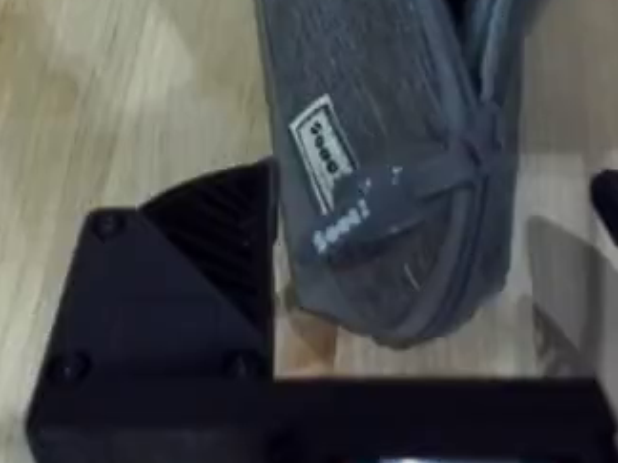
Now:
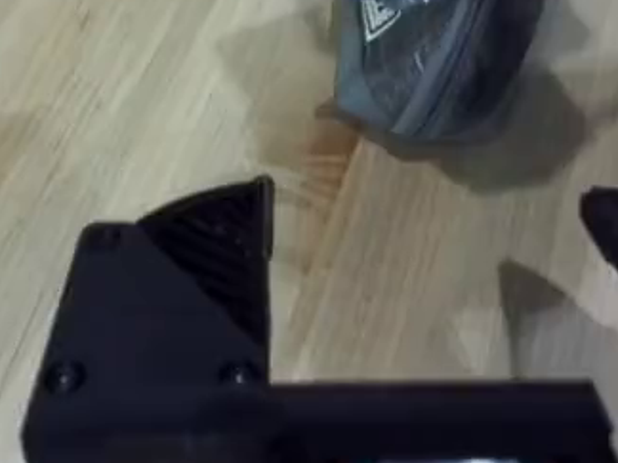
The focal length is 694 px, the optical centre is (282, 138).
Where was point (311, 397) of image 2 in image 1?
on the gripper
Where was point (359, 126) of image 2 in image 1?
[333, 317]
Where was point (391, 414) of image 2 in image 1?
on the gripper
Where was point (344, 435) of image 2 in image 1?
on the gripper
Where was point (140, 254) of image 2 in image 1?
on the gripper
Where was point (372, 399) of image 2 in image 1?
on the gripper
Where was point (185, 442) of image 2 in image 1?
on the gripper
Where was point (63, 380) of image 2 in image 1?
on the gripper
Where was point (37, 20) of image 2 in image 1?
out of view
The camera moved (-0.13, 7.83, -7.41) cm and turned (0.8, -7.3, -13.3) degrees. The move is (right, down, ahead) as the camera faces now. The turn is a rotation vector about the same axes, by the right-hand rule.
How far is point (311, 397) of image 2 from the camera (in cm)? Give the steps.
Match in image 1: it moves with the camera, so can't triangulate
Depth by eye ≈ 10.8 cm
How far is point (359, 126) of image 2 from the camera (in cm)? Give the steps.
Match in image 1: (333, 317)
Lens distortion: small
Without the rotation = (333, 317) rotated by (-0.8, 7.3, 13.3) degrees = (378, 347)
Parallax in y = 347 - 126 = 221 px
Pixels from centre = 347 - 138 = 209 px
Depth = (focal length × move down - pixels from centre × move ahead) / parallax = (694 × 7.83 - 209 × (-7.41)) / 221 = (5434.02 - (-1548.69)) / 221 = 6982.71 / 221 = 31.6 cm
